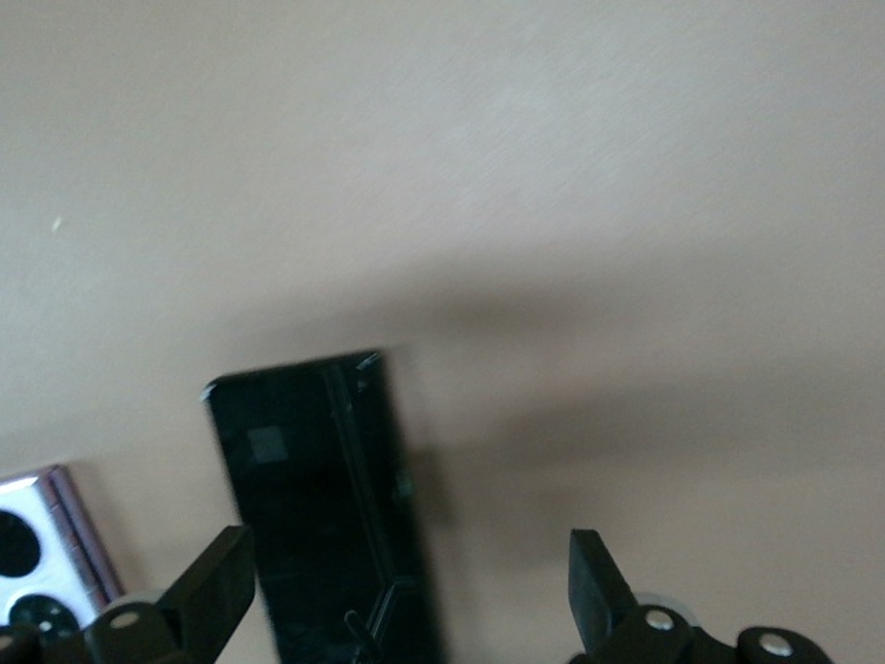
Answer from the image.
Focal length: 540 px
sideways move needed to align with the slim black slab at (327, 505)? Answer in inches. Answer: 1.5 in left.
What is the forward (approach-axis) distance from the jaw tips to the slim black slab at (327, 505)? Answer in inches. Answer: 1.8 in.
